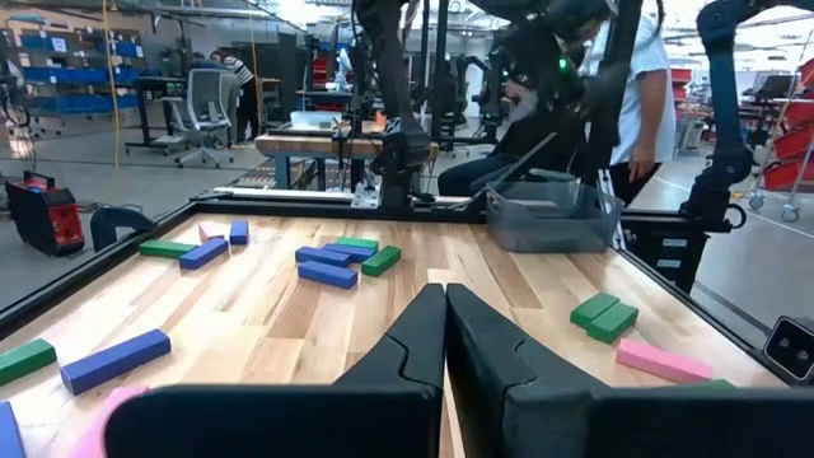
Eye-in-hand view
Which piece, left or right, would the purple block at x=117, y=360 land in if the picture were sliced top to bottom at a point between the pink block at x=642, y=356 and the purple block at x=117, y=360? Left.
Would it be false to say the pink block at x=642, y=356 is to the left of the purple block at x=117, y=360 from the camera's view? Yes.
